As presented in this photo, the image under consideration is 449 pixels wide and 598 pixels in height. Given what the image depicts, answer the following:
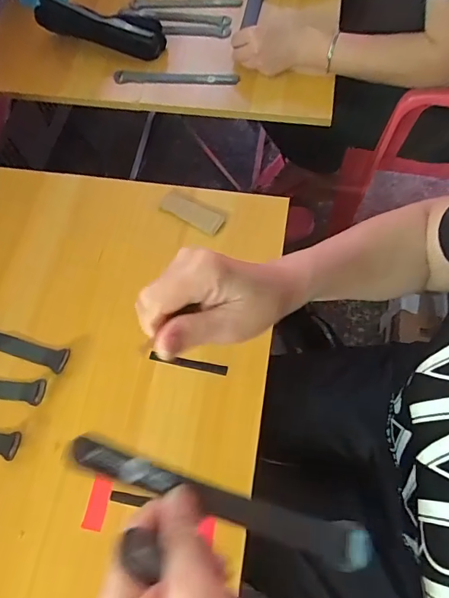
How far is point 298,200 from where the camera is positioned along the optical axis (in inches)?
47.73

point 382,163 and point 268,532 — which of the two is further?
point 382,163

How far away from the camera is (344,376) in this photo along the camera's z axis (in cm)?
53.2

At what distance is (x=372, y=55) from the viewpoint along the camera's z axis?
633mm

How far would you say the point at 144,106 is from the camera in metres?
0.702

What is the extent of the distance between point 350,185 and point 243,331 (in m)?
0.956

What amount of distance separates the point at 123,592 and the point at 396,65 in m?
0.682

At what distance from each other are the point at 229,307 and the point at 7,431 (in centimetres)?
30.1

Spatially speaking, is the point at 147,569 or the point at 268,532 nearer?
the point at 147,569

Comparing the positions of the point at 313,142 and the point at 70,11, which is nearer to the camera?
the point at 70,11

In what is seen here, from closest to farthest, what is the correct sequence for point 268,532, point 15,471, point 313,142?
point 268,532, point 15,471, point 313,142

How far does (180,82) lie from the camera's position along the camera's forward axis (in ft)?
2.315

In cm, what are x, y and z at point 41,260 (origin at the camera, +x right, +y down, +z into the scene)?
(-22.3, -4.7, 53.7)

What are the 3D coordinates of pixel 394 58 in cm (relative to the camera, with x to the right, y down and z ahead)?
(23.6, -33.4, 61.2)

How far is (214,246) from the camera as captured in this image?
1.866ft

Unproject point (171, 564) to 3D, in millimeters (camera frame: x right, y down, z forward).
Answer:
(-29, 145, 241)

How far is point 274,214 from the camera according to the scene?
1.866ft

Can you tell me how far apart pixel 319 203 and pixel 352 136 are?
34.3 cm

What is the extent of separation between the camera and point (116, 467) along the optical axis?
260 millimetres

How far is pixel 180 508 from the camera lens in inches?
10.19

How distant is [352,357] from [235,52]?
50.7 centimetres

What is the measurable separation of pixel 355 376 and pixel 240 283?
0.986 ft

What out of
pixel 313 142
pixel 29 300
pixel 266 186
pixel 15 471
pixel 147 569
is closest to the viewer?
pixel 147 569
